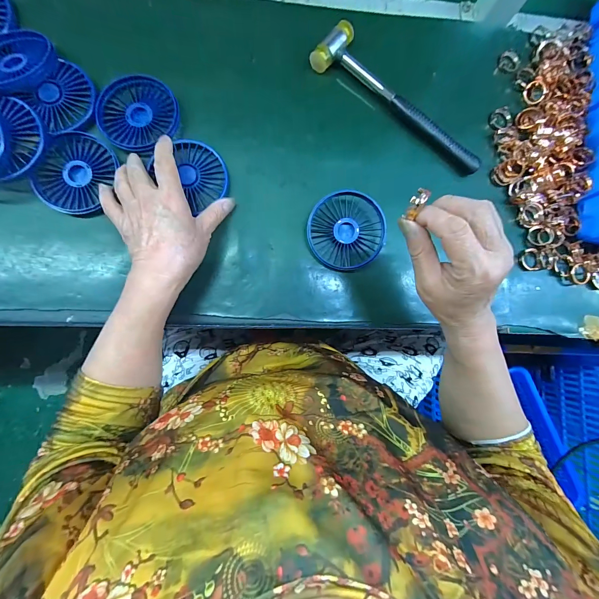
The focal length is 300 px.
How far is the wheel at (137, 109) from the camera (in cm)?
33.8
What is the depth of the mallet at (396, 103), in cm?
37.1
